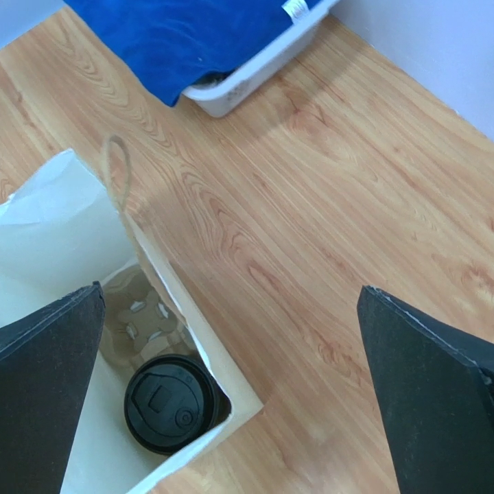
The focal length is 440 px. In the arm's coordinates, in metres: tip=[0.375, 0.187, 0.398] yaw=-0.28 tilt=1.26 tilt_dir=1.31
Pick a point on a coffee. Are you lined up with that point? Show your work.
Coffee: at (170, 403)
Going straight down, the gripper lands at: (255, 385)
Gap right in the image ~ -0.074 m
Gap up in the image ~ -0.023 m
Image right, in the arm's axes = (cos(yaw), sin(yaw)) = (cos(-0.28), sin(-0.28)) = (0.961, -0.276)
Image up, in the arm's axes = (-sin(yaw), cos(yaw)) = (0.276, 0.961)
Move = gap right * image right + gap up * image up = -0.074 * (0.961, -0.276) + (-0.023) * (0.276, 0.961) = (-0.077, -0.002) m
New position = tip + move = (0.375, 0.187) + (-0.077, -0.002) = (0.298, 0.185) m
Distance to move = sqrt((-0.077)**2 + (-0.002)**2) = 0.077 m
Lined up (within 0.02 m)? 0.077 >= 0.02, so no
